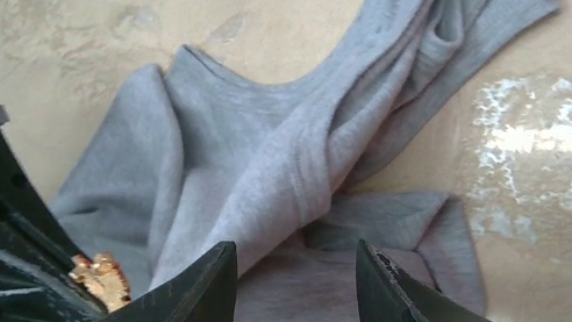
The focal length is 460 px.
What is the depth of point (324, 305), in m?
0.214
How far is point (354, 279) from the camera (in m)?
0.224
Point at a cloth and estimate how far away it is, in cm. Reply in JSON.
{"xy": [267, 167], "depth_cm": 20.8}
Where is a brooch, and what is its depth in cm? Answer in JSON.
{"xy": [98, 277], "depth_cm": 19.6}
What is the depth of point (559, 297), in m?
0.196
